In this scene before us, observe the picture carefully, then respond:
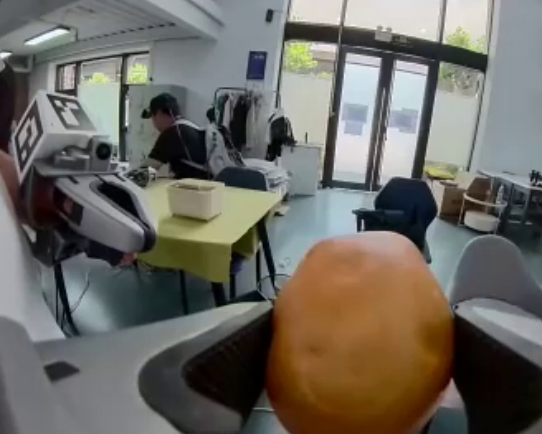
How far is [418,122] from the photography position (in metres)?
3.430

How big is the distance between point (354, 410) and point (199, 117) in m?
4.630

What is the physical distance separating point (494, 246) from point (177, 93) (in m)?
4.603

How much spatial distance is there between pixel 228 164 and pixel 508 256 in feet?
5.578

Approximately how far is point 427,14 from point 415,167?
2.708m

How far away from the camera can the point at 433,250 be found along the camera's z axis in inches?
86.78

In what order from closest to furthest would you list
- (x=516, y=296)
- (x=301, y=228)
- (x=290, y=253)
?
(x=516, y=296) < (x=290, y=253) < (x=301, y=228)

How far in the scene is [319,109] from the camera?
383.6 centimetres

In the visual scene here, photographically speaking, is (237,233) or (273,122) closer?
(237,233)

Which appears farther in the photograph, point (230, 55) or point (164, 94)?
point (230, 55)

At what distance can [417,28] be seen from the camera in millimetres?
2863

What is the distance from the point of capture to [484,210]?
8.462ft

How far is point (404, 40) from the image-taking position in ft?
9.787

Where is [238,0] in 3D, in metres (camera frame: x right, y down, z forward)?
(-0.800, -3.359, 3.355)

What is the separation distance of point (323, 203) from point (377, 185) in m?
1.227

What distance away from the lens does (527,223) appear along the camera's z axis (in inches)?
88.41

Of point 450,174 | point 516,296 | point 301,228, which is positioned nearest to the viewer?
point 516,296

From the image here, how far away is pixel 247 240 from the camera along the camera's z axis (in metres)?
1.424

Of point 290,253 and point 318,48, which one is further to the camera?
point 318,48

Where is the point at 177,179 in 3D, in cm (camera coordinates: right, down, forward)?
(-64.8, -24.7, 179.4)

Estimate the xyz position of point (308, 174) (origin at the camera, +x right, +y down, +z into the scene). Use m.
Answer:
(0.536, -0.643, 3.732)

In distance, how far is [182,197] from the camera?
40.78 inches

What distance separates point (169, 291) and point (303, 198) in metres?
2.345
